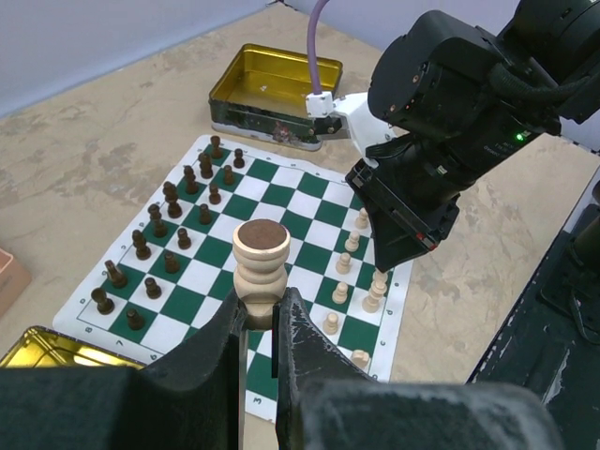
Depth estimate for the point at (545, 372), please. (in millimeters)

405mm

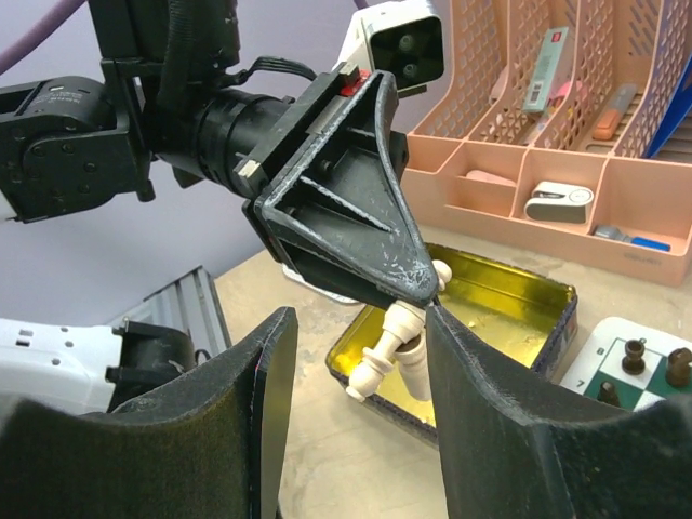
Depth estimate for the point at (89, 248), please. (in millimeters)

632mm

